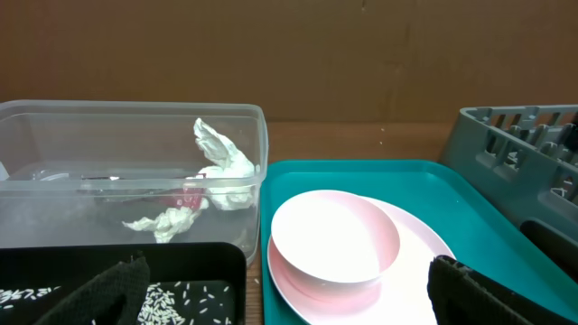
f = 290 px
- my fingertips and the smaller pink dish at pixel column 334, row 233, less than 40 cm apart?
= yes
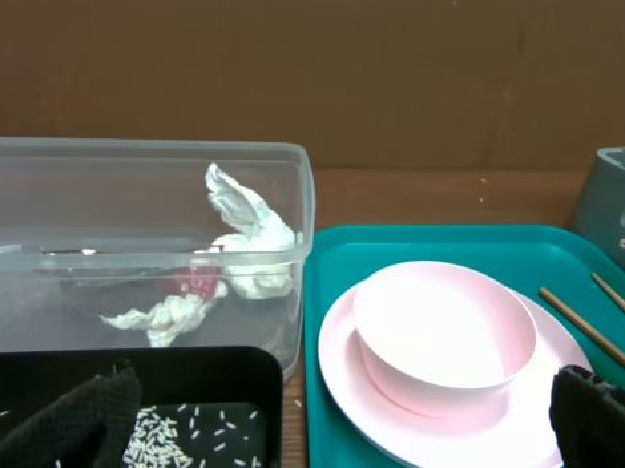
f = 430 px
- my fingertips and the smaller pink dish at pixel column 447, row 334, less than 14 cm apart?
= no
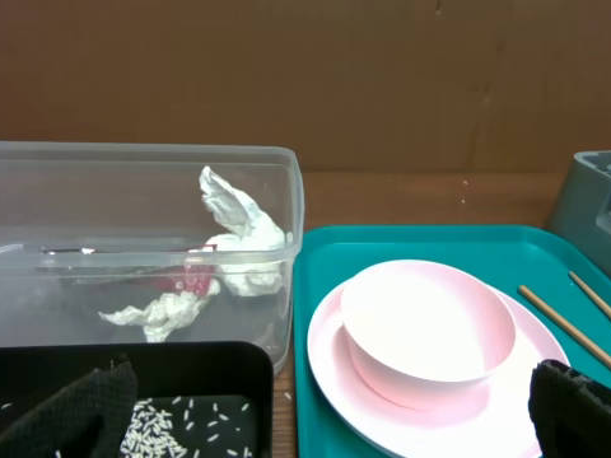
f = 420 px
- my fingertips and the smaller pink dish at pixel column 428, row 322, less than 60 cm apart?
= yes
